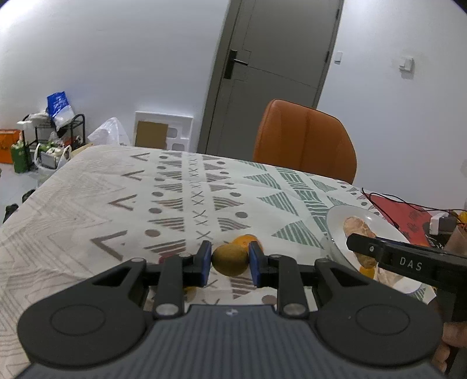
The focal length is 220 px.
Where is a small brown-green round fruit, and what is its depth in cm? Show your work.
Position in the image: (229, 258)
Edge pixels: (230, 243), (230, 276)
Size in pixels = 276 - 243 = 33 px
Real size ≈ 2.1 cm
Distance from the camera = focal length × real size / size in pixels = 220 × 2.1 / 33 = 14.0 cm
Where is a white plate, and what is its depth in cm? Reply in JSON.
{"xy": [338, 213], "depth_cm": 33.1}
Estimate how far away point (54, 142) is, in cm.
120.1
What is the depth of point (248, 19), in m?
1.184
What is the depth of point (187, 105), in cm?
149.4
